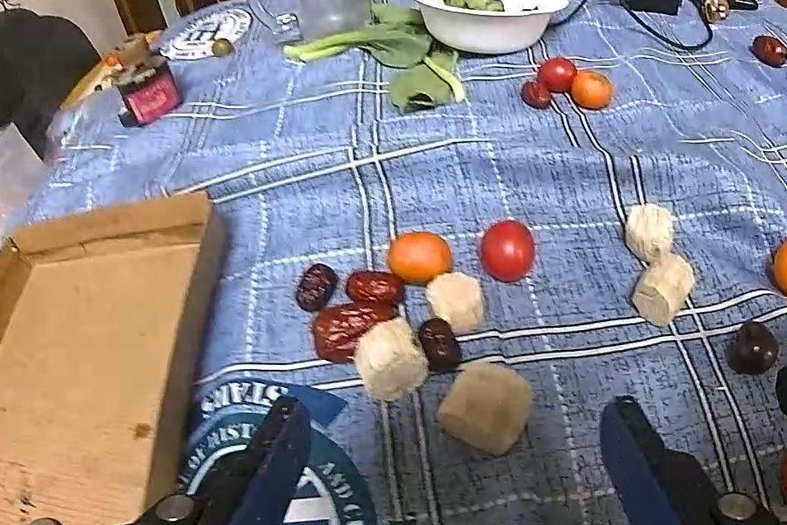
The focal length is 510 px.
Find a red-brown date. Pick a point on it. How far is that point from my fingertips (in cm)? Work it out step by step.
Where the fingertips would meet: pixel (454, 401), depth ≈ 13.1 cm
Red-brown date: pixel (364, 284), depth ≈ 25.5 cm
Forward = object depth - fingertip depth = 25.5 - 13.1 = 12.4 cm
Right of the fingertips ≈ -4.6 cm
Down from the fingertips ≈ -2.7 cm
Distance = √(forward² + right² + down²) = √(12.4² + (-4.6)² + (-2.7)²) = 13.5 cm
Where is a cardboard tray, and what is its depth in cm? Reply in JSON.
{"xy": [61, 396], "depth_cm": 23.1}
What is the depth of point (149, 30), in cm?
120.1
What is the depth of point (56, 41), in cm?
89.4
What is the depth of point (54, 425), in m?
0.22
